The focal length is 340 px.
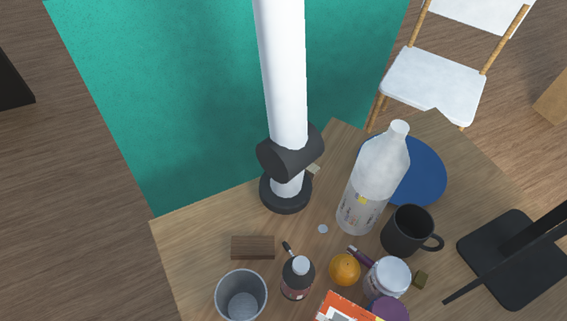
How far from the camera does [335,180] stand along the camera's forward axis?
84.1 cm

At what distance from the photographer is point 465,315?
668 mm

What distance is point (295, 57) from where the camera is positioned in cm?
50.9

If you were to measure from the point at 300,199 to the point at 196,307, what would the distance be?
301mm

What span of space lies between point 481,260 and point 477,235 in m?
0.06

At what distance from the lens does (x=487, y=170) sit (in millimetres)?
890

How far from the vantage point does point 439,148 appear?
0.93m

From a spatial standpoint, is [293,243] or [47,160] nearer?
[293,243]

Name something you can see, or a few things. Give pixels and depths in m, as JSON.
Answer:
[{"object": "bottle", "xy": [374, 179], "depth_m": 0.585}, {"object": "jar", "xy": [386, 279], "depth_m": 0.607}, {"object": "cube", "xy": [312, 171], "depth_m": 0.821}]

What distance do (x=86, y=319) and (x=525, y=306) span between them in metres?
1.46

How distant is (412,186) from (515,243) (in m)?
0.24

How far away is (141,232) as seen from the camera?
5.179ft

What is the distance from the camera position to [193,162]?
1.07 metres

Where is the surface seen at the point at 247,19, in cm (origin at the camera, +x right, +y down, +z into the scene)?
(-8.2, -31.8, 78.3)

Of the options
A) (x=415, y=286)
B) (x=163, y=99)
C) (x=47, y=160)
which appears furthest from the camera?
(x=47, y=160)

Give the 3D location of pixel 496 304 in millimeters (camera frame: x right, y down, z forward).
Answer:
(433, 293, 684)

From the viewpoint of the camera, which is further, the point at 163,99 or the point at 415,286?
the point at 163,99

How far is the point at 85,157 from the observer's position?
1.80m
